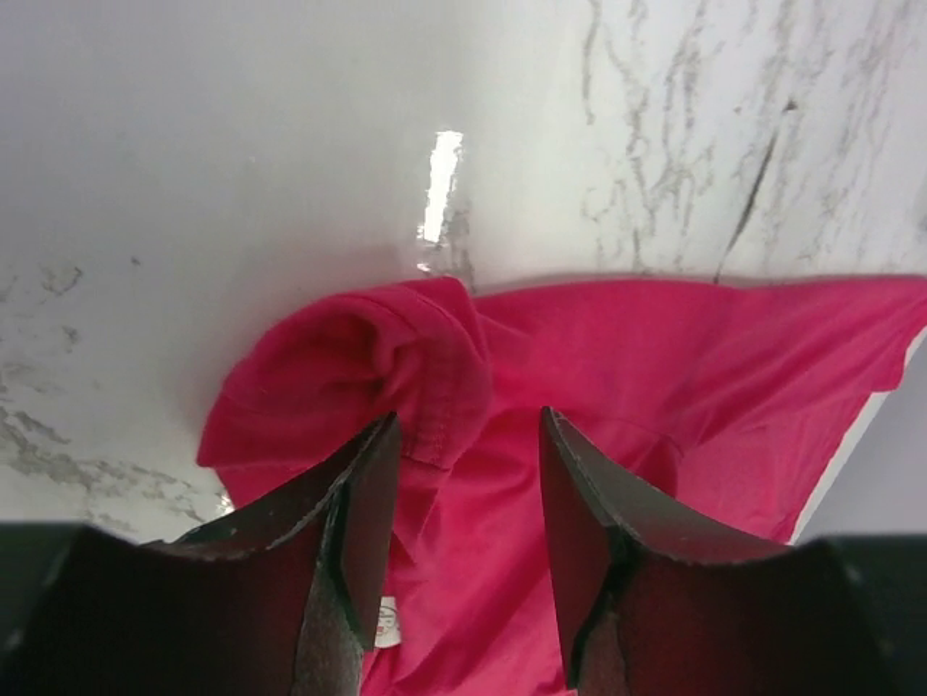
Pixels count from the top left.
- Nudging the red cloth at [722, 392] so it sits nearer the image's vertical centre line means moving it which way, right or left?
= left
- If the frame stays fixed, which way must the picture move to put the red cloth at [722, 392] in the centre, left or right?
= left
